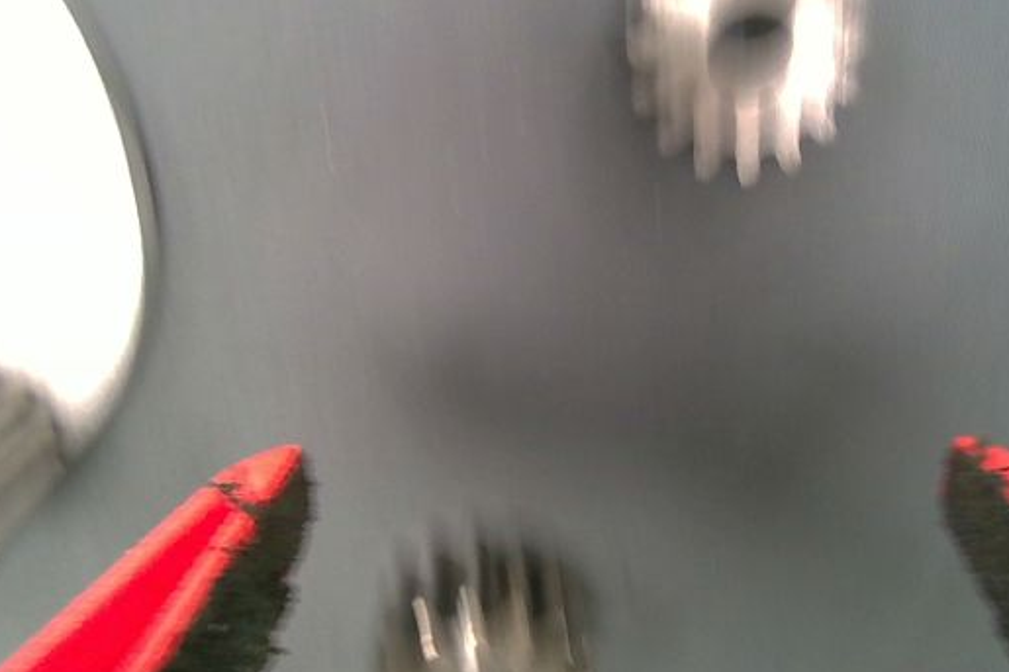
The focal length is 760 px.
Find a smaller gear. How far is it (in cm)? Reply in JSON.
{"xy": [480, 647], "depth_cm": 18.1}
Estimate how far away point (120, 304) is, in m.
0.149
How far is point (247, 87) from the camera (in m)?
0.145
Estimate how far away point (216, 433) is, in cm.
16.7
